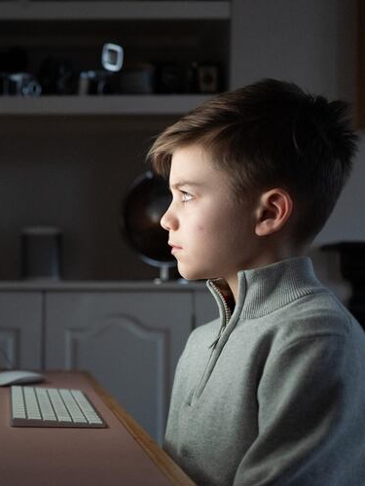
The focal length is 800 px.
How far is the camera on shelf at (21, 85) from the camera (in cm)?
244.5
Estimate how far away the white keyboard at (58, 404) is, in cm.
110.3
